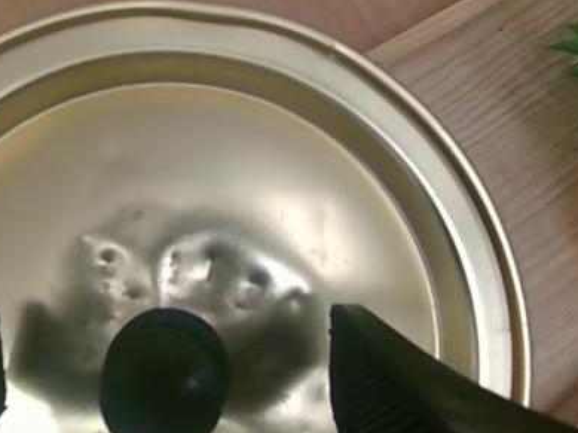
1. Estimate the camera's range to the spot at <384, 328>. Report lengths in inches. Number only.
4.3
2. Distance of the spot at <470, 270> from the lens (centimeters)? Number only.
14.7
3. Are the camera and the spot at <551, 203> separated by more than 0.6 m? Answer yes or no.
no
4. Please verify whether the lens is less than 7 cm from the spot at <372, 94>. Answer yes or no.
no
